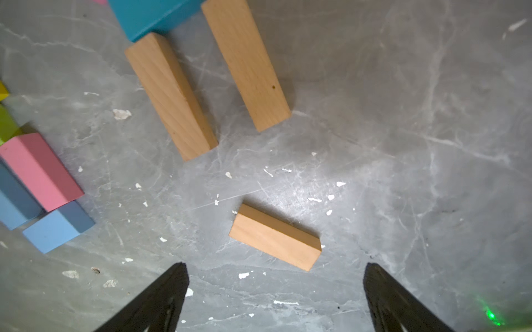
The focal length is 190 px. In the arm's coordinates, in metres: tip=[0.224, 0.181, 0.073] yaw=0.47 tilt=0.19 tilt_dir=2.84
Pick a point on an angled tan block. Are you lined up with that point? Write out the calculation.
Angled tan block: pixel (257, 230)
Where the gripper would land: (283, 203)
Gap right in the image ≈ -0.019 m
Gap up in the image ≈ -0.016 m
Image right, in the arm's axes = (cos(yaw), sin(yaw)) = (cos(0.47), sin(0.47)) = (0.892, 0.453)
Image up, in the arm's axes = (-sin(yaw), cos(yaw)) = (-0.453, 0.892)
Move = gap right × image right + gap up × image up = -0.019 × (0.892, 0.453) + (-0.016) × (-0.453, 0.892) = (-0.010, -0.023) m
Target = tip + move = (0.224, 0.181) + (-0.010, -0.023) = (0.214, 0.158) m
Length of the move = √((-0.010)² + (-0.023)²) = 0.025 m
Lined up (within 0.02 m)? 0.025 ≥ 0.02, so no
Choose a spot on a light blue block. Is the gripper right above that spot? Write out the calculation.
Light blue block: pixel (67, 222)
Where the gripper would land: (283, 203)
Gap right in the image ≈ -0.198 m
Gap up in the image ≈ -0.023 m
Image right, in the arm's axes = (cos(yaw), sin(yaw)) = (cos(0.47), sin(0.47)) = (0.892, 0.453)
Image up, in the arm's axes = (-sin(yaw), cos(yaw)) = (-0.453, 0.892)
Move = gap right × image right + gap up × image up = -0.198 × (0.892, 0.453) + (-0.023) × (-0.453, 0.892) = (-0.166, -0.110) m
Target = tip + move = (0.224, 0.181) + (-0.166, -0.110) = (0.058, 0.071) m
Length of the move = √((-0.166)² + (-0.110)²) = 0.199 m
Lined up (within 0.02 m)? 0.199 ≥ 0.02, so no
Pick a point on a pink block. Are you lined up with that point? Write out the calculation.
Pink block: pixel (59, 192)
Where the gripper would land: (283, 203)
Gap right in the image ≈ -0.196 m
Gap up in the image ≈ 0.004 m
Image right, in the arm's axes = (cos(yaw), sin(yaw)) = (cos(0.47), sin(0.47)) = (0.892, 0.453)
Image up, in the arm's axes = (-sin(yaw), cos(yaw)) = (-0.453, 0.892)
Move = gap right × image right + gap up × image up = -0.196 × (0.892, 0.453) + 0.004 × (-0.453, 0.892) = (-0.177, -0.085) m
Target = tip + move = (0.224, 0.181) + (-0.177, -0.085) = (0.047, 0.096) m
Length of the move = √((-0.177)² + (-0.085)²) = 0.196 m
Lined up (within 0.02 m)? 0.196 ≥ 0.02, so no
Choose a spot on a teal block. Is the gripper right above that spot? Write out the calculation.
Teal block: pixel (143, 16)
Where the gripper would land: (283, 203)
Gap right in the image ≈ -0.087 m
Gap up in the image ≈ 0.122 m
Image right, in the arm's axes = (cos(yaw), sin(yaw)) = (cos(0.47), sin(0.47)) = (0.892, 0.453)
Image up, in the arm's axes = (-sin(yaw), cos(yaw)) = (-0.453, 0.892)
Move = gap right × image right + gap up × image up = -0.087 × (0.892, 0.453) + 0.122 × (-0.453, 0.892) = (-0.133, 0.069) m
Target = tip + move = (0.224, 0.181) + (-0.133, 0.069) = (0.091, 0.250) m
Length of the move = √((-0.133)² + 0.069²) = 0.150 m
Lined up (within 0.02 m)? 0.150 ≥ 0.02, so no
